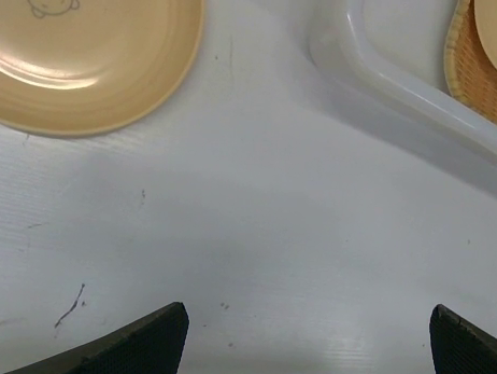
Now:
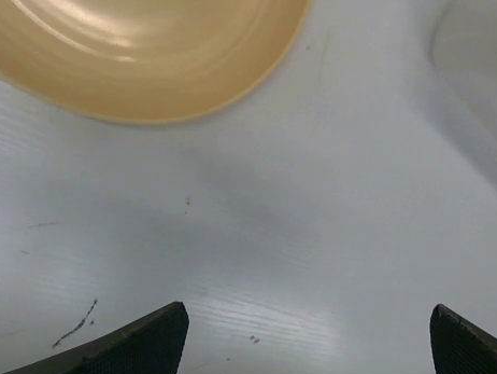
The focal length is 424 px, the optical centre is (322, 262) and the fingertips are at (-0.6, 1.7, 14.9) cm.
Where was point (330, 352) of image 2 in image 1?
[299, 314]
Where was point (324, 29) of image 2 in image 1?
[224, 41]
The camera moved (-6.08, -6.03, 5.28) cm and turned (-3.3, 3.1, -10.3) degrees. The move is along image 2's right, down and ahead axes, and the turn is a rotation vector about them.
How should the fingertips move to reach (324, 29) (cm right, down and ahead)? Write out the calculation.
Match in image 1: (224, 41)
Lens distortion: small
Without the rotation = (224, 41) rotated by (3.3, -3.1, 10.3) degrees = (241, -11)
Shift in x = 241 − 324 = -83 px
Pixels from centre = 241 − 322 = -81 px
Depth = (focal length × move right − pixels from centre × move ahead) ÷ shift = (424 × (-6.08) − (-81) × 5.28) ÷ (-83) = (-2577.92 − (-427.68)) ÷ (-83) = -2150.24 ÷ (-83) = 25.9 cm
Right of the camera ≈ 0.1 cm
Down from the camera ≈ -14.4 cm
Offset = (right, down, depth) − fingertips = (0.1, -14.4, 25.9) − (-0.6, 1.7, 14.9) = (0.7, -16.1, 11.0) cm
Between the fingers? no
